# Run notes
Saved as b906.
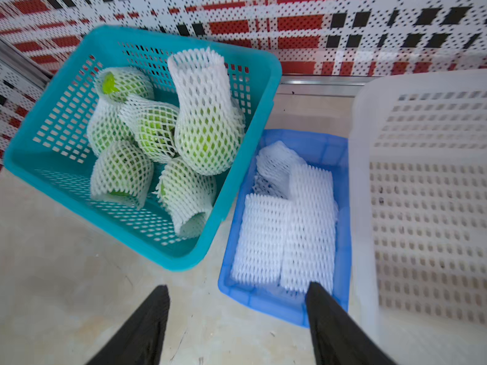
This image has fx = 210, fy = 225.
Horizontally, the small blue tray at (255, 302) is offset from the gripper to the right.
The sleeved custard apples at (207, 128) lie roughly 15.7 centimetres from the fingertips.
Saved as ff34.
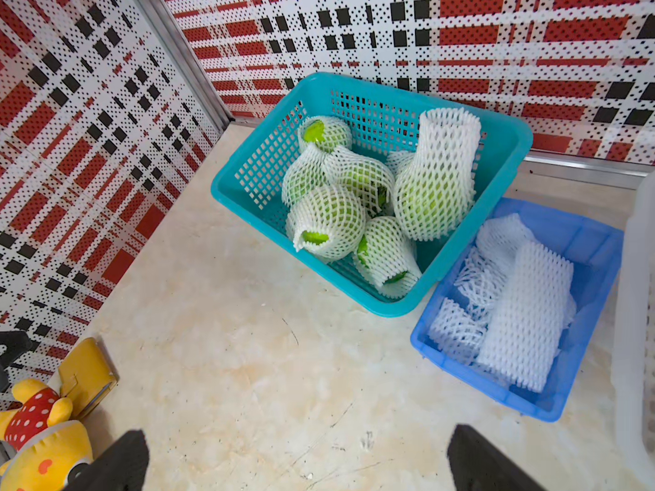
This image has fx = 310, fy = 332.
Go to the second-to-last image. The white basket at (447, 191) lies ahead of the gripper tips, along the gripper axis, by 17.0 centimetres.
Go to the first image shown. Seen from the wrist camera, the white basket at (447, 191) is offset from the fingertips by 27.1 centimetres right.
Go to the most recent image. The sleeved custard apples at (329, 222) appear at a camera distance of 33.7 centimetres.
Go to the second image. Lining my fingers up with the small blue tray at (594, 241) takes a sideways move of 30.9 centimetres right.
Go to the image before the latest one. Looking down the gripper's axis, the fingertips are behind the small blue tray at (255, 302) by 8.1 centimetres.
